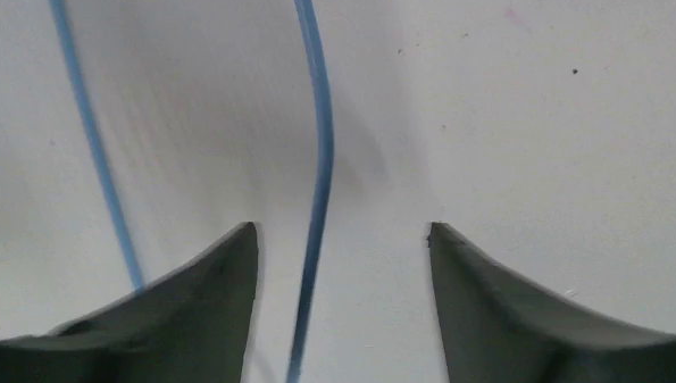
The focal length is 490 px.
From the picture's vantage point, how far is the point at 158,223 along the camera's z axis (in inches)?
7.16

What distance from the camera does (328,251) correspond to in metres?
0.177

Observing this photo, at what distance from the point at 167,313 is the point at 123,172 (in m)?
0.116

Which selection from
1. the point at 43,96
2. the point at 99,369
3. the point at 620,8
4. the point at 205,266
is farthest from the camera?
the point at 43,96

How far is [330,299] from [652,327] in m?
0.113

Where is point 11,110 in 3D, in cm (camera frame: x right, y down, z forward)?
(-12.3, -3.1, 18.4)

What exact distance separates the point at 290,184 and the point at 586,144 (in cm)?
10.5

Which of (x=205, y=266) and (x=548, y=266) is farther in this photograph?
(x=548, y=266)

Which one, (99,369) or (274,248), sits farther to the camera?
(274,248)

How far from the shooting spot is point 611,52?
163mm

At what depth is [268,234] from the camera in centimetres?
17.8

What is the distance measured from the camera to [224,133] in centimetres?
17.7

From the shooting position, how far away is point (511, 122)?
0.168m

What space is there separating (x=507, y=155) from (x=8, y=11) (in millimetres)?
191

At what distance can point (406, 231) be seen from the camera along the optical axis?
0.174 m

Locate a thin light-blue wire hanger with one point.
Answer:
[323, 130]

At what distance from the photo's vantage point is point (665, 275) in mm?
166

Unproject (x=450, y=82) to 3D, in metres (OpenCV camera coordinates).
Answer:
(0.039, -0.038, 0.169)
